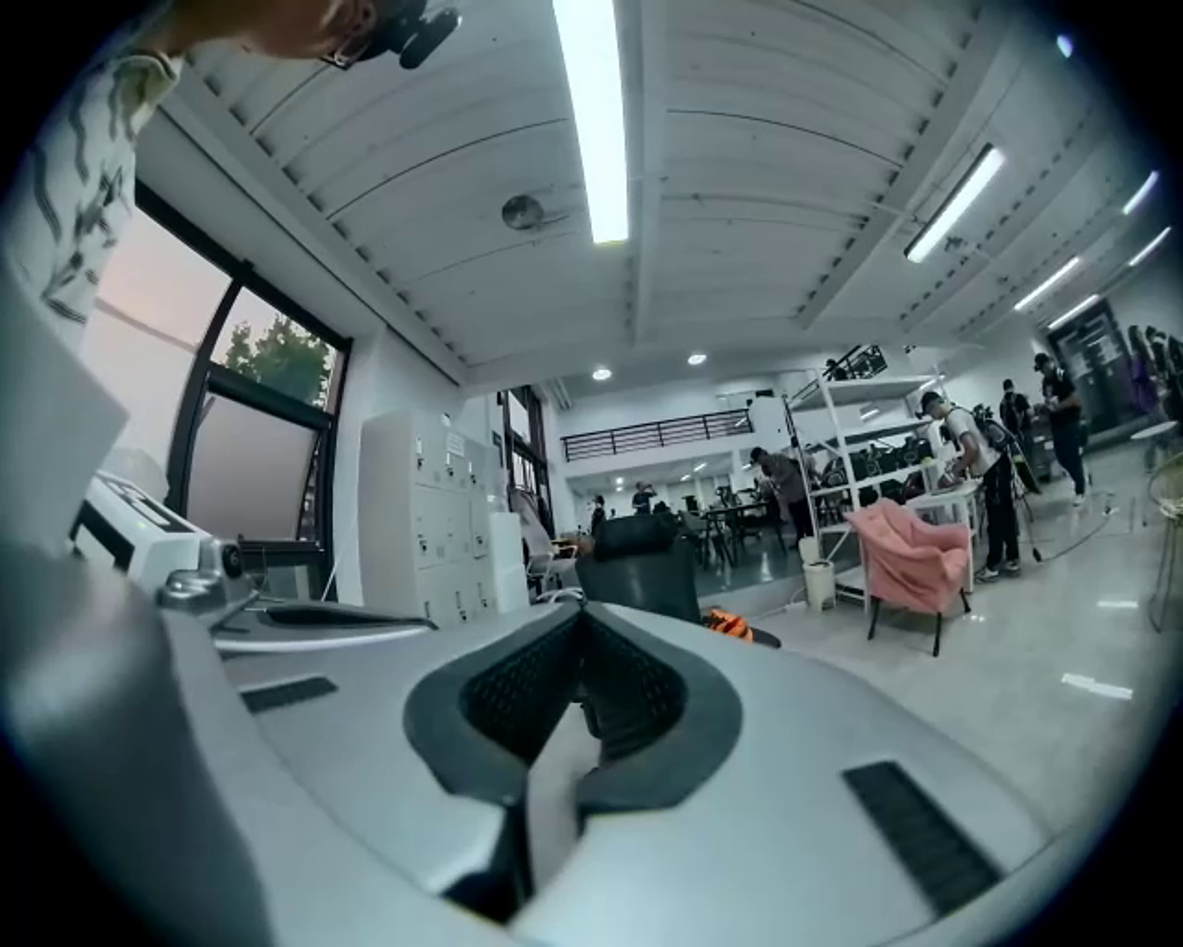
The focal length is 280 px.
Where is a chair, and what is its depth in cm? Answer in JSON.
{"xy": [638, 565], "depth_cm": 117.6}
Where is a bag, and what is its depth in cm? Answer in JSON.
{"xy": [734, 627], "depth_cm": 69.1}
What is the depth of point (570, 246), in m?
1.607
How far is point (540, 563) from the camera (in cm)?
279.3
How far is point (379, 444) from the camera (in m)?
1.401
